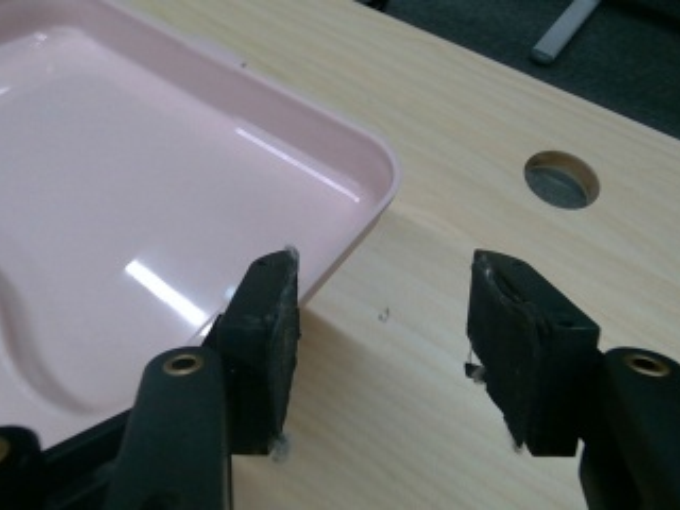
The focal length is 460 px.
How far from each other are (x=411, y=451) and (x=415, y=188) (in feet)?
0.522

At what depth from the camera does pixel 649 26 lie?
56.90 inches

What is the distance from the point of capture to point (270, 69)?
1.158ft

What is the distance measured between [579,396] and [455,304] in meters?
0.187

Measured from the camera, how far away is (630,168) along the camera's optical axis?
0.311m

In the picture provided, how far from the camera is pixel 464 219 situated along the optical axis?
28.6 centimetres

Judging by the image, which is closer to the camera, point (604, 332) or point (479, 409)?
point (479, 409)

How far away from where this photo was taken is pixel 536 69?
52.44 inches

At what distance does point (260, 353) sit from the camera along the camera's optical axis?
71 millimetres

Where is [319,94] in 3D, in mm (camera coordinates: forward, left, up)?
(341, 15, 119)

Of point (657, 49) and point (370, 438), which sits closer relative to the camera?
point (370, 438)

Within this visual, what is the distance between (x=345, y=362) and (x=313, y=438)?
0.041 meters

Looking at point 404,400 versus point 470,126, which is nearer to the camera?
point 404,400

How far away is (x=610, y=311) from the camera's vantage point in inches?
10.11

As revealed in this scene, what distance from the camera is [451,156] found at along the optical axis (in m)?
0.313

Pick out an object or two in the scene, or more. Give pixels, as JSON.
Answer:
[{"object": "pink lid", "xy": [54, 213]}]

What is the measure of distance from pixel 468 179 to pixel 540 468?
0.571 ft

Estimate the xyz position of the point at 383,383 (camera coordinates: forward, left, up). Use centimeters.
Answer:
(23.4, -2.2, -6.5)
